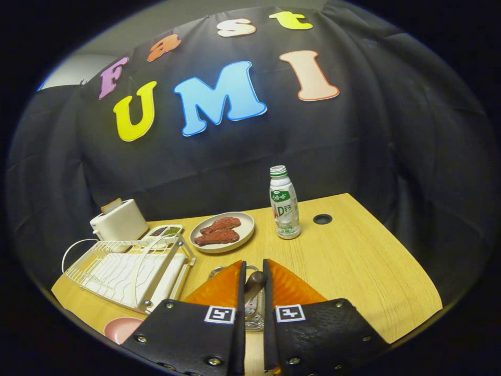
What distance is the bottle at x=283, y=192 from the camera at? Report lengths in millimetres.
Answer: Approximately 350 millimetres
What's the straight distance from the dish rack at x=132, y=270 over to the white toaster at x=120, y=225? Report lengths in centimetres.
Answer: Approximately 22.8 centimetres
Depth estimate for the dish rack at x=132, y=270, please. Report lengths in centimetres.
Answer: Approximately 33.2 centimetres
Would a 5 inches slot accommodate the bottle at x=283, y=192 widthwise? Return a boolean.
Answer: True
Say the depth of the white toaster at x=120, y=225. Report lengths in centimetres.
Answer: Approximately 46.2 centimetres
